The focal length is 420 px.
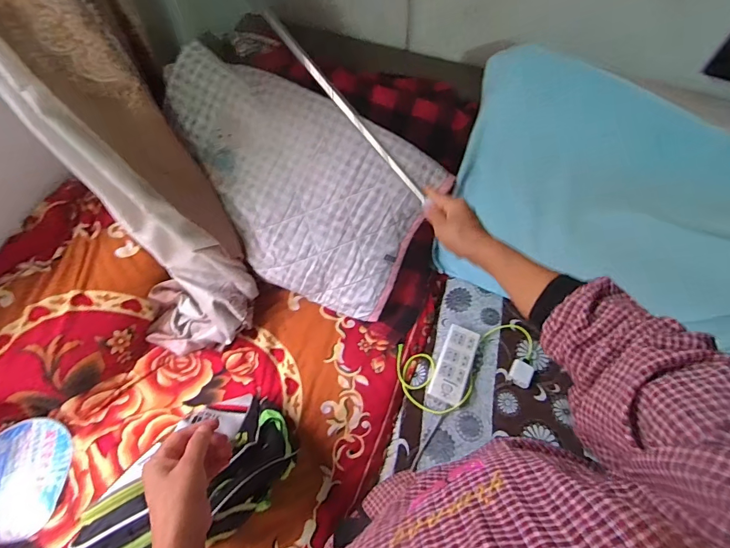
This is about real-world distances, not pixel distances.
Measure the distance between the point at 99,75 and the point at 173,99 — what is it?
0.250 m

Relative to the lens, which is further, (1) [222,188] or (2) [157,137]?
(1) [222,188]

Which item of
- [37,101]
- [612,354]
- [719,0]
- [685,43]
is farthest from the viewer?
[685,43]

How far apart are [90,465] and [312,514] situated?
0.468 meters

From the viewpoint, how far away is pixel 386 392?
97.2 centimetres

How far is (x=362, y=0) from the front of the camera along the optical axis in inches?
39.40

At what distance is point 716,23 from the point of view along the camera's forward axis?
0.788 m

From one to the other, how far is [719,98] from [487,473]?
1.039 m

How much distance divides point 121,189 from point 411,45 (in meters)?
0.744

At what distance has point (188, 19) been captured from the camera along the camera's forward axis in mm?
1199

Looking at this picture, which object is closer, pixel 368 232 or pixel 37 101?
pixel 37 101

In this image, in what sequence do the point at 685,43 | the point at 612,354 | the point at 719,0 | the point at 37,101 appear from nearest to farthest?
the point at 612,354 → the point at 37,101 → the point at 719,0 → the point at 685,43

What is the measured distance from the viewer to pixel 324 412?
93.7cm

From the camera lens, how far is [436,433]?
904mm

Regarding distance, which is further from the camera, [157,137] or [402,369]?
[402,369]

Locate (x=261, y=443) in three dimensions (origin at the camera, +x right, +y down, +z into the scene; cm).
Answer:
(-18.4, 30.4, 75.1)

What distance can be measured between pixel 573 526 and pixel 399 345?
0.806 meters

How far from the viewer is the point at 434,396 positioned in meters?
0.930

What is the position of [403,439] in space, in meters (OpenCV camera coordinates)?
(0.085, 0.360, 0.907)

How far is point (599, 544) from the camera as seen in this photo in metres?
0.204

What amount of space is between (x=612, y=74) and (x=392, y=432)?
2.956 ft

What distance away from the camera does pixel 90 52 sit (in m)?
0.664

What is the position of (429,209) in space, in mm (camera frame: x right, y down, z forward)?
(93, -92, 594)
